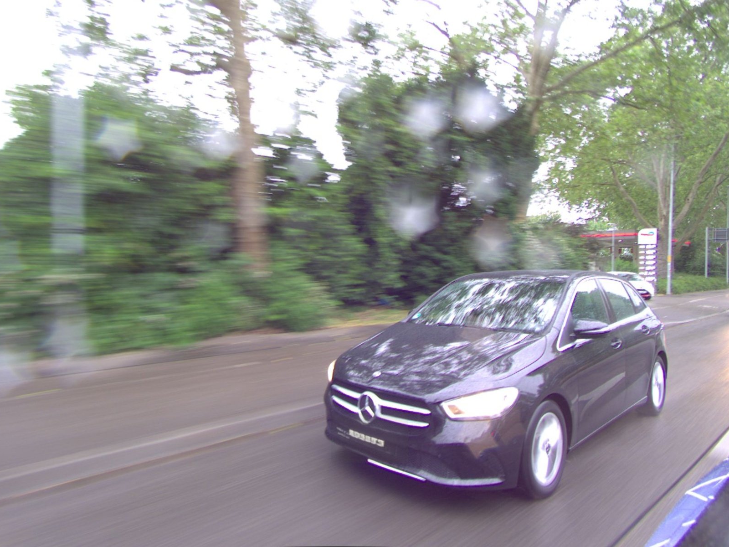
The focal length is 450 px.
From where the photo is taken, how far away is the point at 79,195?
6.73 m

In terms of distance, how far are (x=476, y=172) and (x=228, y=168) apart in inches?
312

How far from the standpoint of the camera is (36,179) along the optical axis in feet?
21.5

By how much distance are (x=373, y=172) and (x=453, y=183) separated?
393 cm

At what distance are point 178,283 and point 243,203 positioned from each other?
233 cm

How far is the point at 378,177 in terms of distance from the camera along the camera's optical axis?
11954 mm

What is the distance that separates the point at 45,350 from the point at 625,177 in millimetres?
47107

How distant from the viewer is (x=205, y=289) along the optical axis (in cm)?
826

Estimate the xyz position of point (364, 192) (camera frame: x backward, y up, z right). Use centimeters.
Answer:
(-1346, 232, -1)

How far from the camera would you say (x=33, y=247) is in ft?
21.0

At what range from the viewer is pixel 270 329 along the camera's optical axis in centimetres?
925

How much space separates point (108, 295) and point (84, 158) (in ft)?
6.86

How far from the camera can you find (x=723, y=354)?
346 inches

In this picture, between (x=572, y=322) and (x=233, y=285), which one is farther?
(x=233, y=285)

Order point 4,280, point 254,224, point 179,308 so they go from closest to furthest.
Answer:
point 4,280 < point 179,308 < point 254,224

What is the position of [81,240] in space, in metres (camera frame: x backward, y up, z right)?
(-6.64, 0.48, -4.31)

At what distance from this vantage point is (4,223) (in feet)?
20.3

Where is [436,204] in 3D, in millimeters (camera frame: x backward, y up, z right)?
(-14972, 2178, 2347)

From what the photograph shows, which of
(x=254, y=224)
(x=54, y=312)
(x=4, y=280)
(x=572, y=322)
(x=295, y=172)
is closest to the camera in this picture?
(x=572, y=322)

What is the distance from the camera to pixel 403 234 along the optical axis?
12539 mm

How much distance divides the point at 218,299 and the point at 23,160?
11.8ft

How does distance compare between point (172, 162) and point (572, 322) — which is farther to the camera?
point (172, 162)

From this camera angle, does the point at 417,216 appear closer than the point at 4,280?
No
